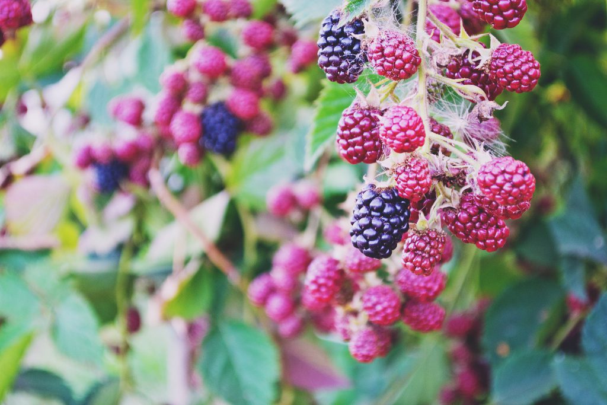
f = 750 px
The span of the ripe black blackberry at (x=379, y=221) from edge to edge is 2 cm.
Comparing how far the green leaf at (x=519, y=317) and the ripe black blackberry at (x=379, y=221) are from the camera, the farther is the green leaf.
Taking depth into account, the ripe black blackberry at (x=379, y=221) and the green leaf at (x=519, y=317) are 21 cm apart.
